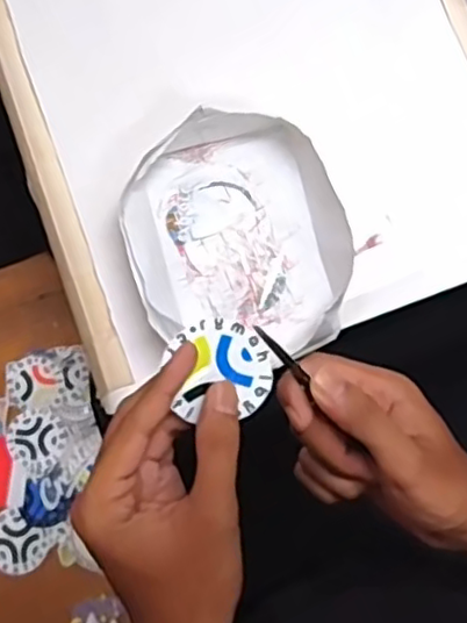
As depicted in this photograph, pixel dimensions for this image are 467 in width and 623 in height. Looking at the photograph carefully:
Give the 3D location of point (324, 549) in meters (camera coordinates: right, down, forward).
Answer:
(0.075, 0.193, 0.613)

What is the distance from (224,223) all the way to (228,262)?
0.101ft

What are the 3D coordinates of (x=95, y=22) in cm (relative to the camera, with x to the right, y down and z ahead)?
(-11.8, -24.7, 59.7)

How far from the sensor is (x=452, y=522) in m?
0.377

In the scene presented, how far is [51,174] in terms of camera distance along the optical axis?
579 mm

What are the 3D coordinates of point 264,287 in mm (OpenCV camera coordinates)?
(24, -19, 561)

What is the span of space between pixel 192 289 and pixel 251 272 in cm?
4.8

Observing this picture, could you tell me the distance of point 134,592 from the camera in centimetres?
35.2

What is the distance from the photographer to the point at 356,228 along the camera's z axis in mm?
567

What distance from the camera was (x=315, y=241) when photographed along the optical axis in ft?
1.841

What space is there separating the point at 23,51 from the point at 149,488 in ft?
1.299

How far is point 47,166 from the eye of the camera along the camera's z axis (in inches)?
22.83

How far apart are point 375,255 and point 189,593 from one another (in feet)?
1.004

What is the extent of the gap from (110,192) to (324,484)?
292mm

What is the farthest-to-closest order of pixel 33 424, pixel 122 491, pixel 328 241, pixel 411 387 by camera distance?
1. pixel 33 424
2. pixel 328 241
3. pixel 411 387
4. pixel 122 491

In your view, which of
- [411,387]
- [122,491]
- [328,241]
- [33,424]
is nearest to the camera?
[122,491]

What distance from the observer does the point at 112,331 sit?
566 mm

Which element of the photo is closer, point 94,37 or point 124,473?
point 124,473

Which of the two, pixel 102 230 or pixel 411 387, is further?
pixel 102 230

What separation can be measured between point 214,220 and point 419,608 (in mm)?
302

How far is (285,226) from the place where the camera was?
0.565 m

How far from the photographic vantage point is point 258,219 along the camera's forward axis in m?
0.567

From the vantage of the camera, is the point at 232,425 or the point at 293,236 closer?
the point at 232,425
